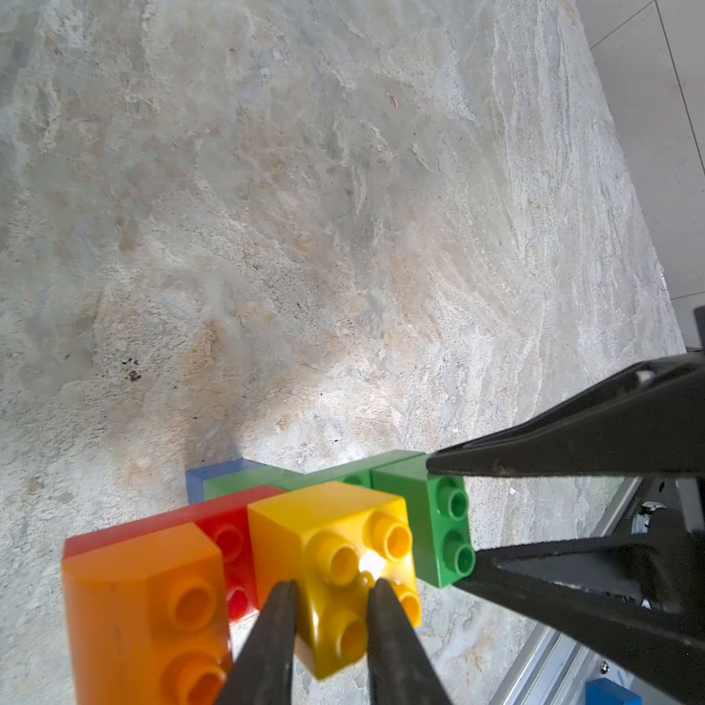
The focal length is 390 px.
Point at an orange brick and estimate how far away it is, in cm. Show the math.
Pixel: (143, 588)
Edge pixels: (68, 627), (226, 610)
Span in the image = sqrt((226 - 68)**2 + (627 - 610)**2) = 159 px
Actual span ~ 3.1 cm
Depth = focal length * actual span / span in the image = 390 * 3.1 / 159 = 7.6 cm
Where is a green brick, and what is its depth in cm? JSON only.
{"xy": [437, 497], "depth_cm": 12.0}
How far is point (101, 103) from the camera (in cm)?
19.5
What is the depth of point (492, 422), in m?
0.321
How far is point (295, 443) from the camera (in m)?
0.232
